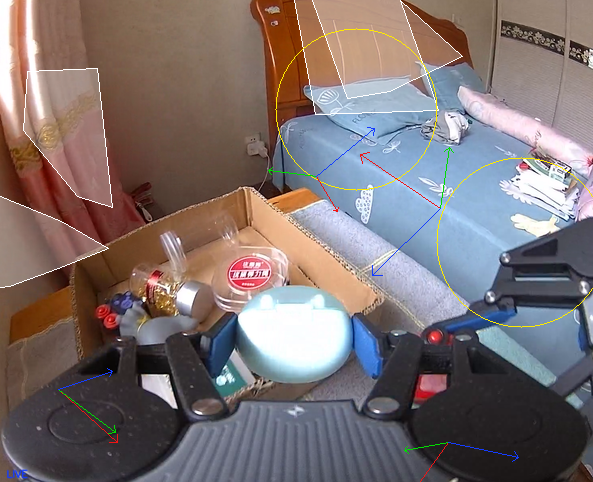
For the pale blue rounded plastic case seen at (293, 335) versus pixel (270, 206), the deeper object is pixel (270, 206).
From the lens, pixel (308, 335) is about 12.9 cm away.
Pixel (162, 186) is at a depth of 125.9 cm.
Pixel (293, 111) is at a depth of 122.7 cm.
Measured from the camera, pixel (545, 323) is 42.2 cm away.
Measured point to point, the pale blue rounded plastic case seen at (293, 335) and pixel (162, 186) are 131.8 cm apart.
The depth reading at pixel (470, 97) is 135.8 cm.
